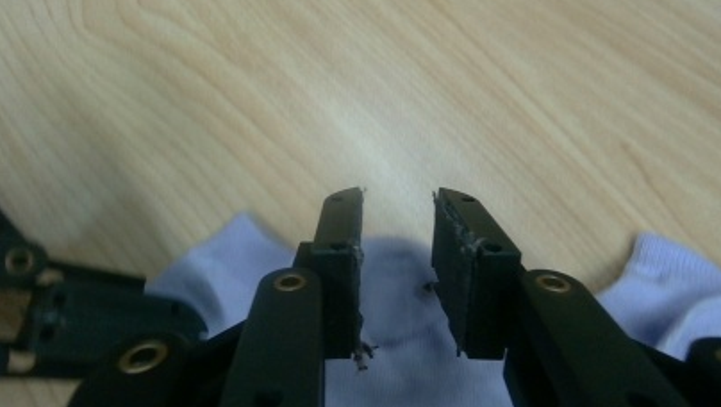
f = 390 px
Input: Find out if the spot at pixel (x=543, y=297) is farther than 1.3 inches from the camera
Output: Yes.
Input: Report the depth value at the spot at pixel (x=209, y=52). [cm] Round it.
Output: Maybe 17 centimetres.
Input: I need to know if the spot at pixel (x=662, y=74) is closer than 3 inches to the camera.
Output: No.
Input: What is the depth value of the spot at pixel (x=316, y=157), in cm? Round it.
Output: Close to 15 centimetres.
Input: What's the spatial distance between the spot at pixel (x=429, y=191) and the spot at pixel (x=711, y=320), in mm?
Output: It's about 90 millimetres.
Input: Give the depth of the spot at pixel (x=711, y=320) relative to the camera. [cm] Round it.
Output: 11 centimetres.
